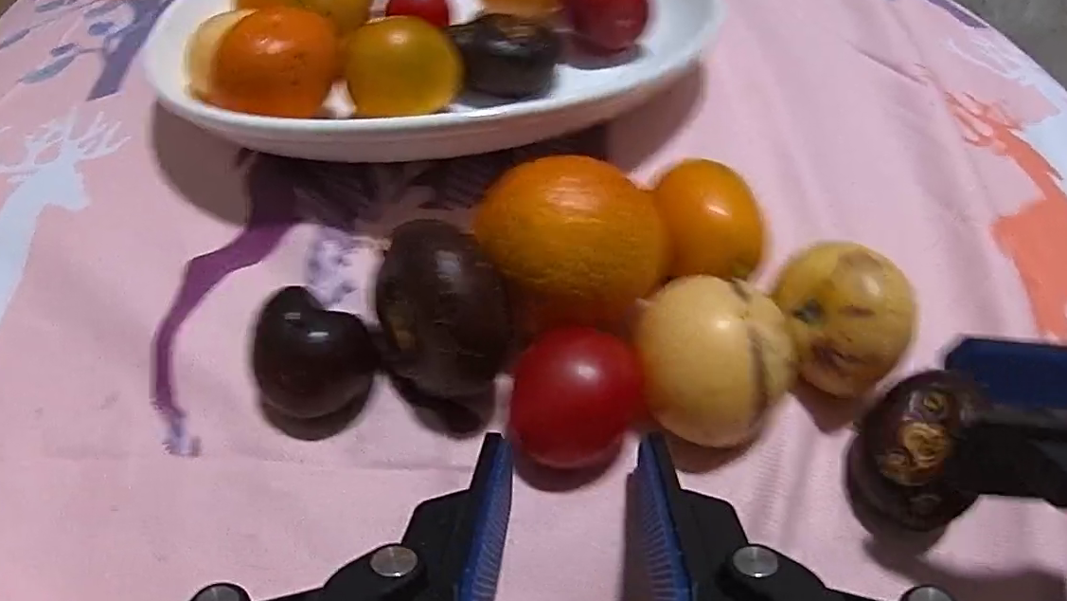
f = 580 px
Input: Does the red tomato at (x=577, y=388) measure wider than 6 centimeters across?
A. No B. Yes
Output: A.
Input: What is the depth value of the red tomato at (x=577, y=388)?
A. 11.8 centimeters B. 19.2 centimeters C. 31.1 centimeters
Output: A.
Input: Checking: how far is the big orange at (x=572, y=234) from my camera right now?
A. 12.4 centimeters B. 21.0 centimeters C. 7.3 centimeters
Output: A.
